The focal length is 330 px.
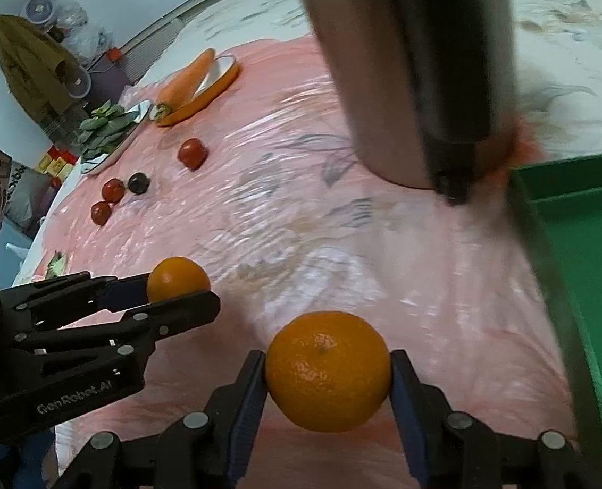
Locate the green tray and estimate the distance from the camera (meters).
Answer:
(576,342), 0.100 meters

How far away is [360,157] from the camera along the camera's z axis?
25.4cm

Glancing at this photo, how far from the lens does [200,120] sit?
407 millimetres

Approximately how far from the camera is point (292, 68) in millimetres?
377

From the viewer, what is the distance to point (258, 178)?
278mm

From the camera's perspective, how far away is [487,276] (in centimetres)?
15.6

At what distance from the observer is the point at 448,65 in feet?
0.306

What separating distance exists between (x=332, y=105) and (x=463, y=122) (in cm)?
21.9

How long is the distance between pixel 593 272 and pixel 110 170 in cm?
61.1

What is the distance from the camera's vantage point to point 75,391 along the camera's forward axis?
87mm

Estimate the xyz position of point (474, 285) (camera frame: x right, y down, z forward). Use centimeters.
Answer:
(9.2, 2.1, 15.6)

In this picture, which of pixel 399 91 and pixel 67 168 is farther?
pixel 67 168

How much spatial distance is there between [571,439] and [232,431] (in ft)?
0.475

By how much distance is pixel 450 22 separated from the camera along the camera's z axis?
7.9 centimetres

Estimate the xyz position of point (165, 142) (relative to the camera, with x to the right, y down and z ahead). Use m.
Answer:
(-0.193, -0.146, 0.420)

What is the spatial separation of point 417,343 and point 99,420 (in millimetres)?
250

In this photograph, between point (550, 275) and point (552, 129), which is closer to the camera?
point (550, 275)

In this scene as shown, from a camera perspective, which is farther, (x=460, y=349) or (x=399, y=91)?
(x=399, y=91)
